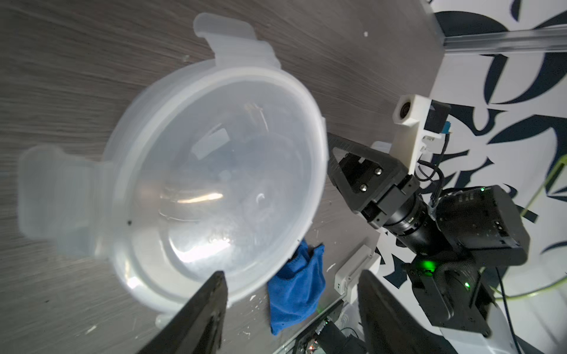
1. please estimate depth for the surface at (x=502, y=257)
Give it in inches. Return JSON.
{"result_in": 7}
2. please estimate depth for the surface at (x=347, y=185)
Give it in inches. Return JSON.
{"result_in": 8}
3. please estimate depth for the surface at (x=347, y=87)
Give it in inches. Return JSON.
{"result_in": 12}
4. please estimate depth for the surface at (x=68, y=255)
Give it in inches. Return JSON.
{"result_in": 6}
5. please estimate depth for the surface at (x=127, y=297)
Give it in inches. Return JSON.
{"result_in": 7}
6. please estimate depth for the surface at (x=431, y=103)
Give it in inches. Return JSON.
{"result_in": 8}
